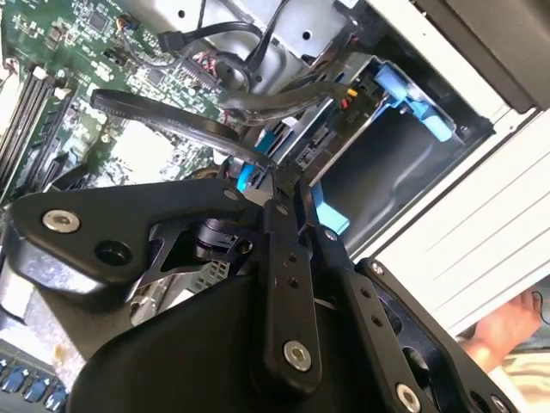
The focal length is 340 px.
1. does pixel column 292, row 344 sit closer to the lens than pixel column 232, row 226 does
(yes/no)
Yes
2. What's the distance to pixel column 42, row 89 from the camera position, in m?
0.289
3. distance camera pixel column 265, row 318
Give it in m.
0.069
